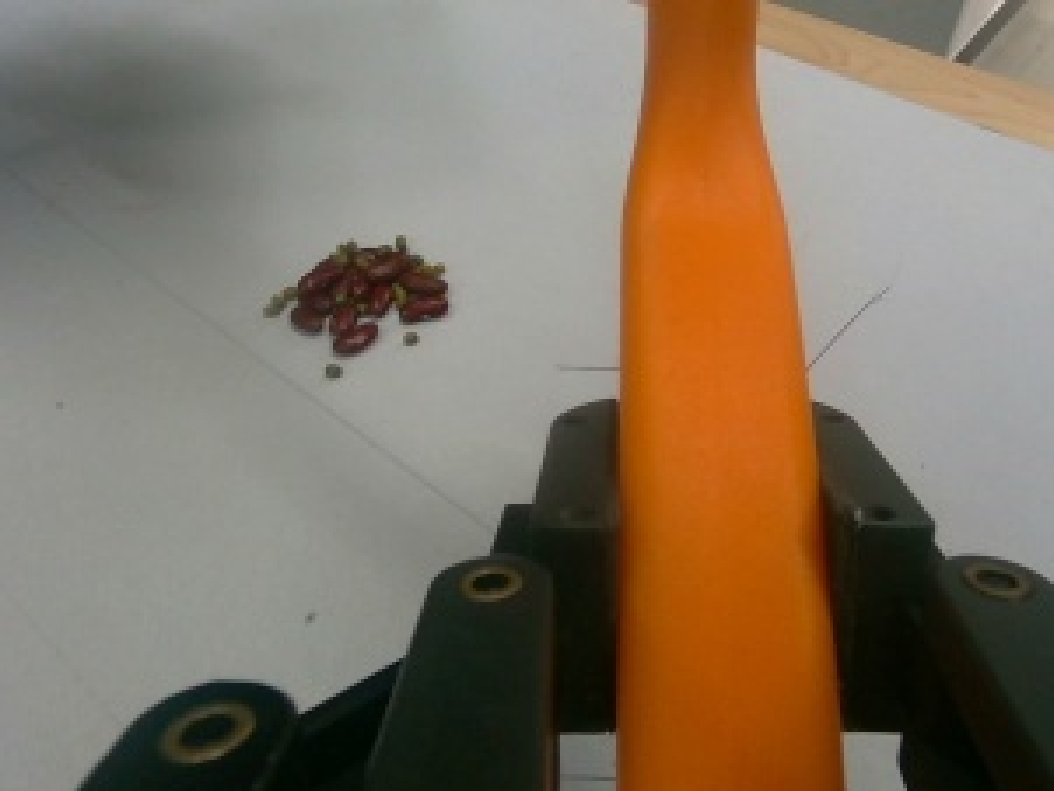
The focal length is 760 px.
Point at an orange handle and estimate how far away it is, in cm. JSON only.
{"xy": [730, 719], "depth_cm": 7.3}
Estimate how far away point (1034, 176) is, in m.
0.330
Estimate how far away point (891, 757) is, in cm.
18.0
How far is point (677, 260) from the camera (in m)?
0.105
